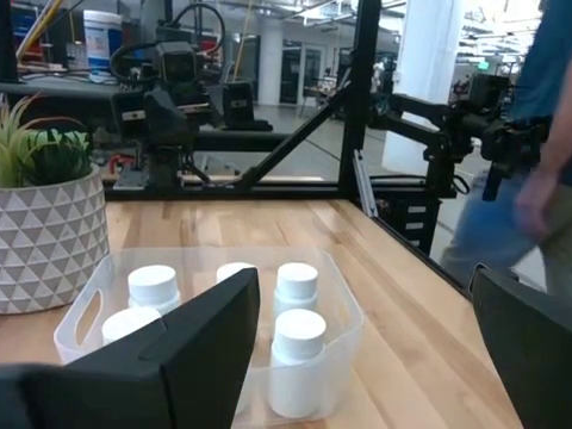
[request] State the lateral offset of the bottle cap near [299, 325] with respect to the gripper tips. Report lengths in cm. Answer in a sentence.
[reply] Centering the tool tip on the bottle cap near [299, 325] calls for a sideways translation of 3.7 centimetres left.
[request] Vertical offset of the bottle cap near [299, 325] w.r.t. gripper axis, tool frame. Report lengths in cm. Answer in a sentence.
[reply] From the hand camera's perspective, the bottle cap near [299, 325] is offset from the gripper centerline by 12.3 centimetres down.
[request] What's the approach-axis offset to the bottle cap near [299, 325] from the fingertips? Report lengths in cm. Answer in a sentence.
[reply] Along the gripper's pointing direction, the bottle cap near [299, 325] lies ahead of the fingertips by 15.5 centimetres.
